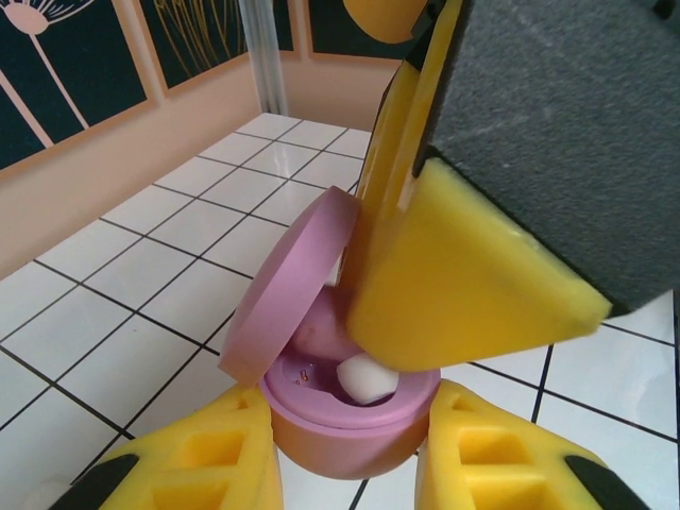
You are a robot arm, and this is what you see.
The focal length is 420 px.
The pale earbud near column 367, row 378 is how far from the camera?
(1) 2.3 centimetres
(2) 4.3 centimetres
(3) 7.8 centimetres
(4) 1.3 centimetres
(3) 7.8 centimetres
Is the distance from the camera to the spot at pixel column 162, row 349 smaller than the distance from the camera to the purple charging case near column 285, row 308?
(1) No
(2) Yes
(1) No
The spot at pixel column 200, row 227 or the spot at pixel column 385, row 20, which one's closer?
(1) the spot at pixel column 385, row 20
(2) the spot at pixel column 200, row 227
(2) the spot at pixel column 200, row 227
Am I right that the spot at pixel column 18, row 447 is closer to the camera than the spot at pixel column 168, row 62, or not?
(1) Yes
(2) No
(1) Yes
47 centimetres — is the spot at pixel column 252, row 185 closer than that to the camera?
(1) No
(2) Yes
(1) No
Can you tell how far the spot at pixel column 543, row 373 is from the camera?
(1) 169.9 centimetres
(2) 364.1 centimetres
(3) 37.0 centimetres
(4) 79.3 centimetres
(3) 37.0 centimetres
